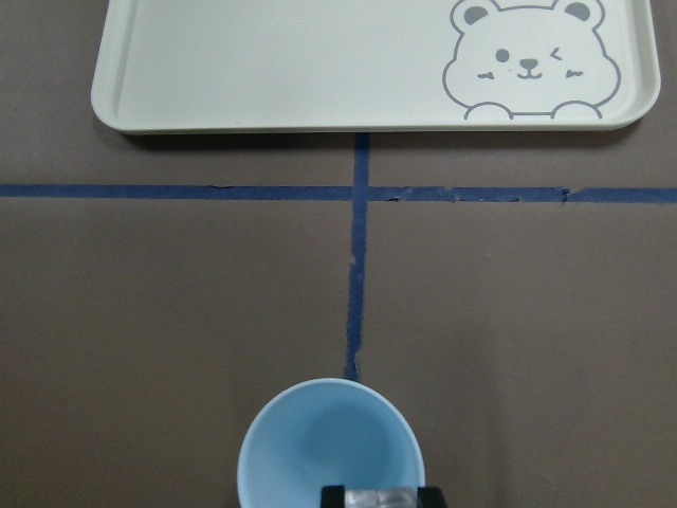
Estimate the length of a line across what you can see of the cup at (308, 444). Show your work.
Physical size ~ 7.4 cm
Edge pixels: (240, 458), (408, 425)
Apparent size = sqrt((408 - 240)**2 + (458 - 425)**2) = 171 px
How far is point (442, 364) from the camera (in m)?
0.285
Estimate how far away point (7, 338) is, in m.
0.322
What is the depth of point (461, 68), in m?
0.331
